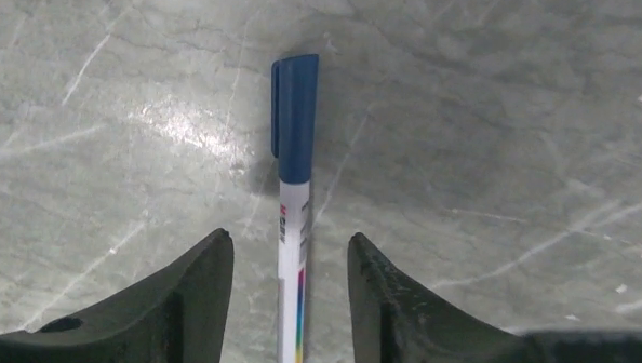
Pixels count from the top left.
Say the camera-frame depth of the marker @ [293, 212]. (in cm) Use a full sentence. The camera sees the marker @ [293, 212] at a depth of 16.0 centimetres.
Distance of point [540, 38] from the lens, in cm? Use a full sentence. From the viewpoint of this photo, point [540, 38] is 13.8 centimetres away.
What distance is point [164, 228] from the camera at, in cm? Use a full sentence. The camera is separated from point [164, 228] by 17.7 centimetres.
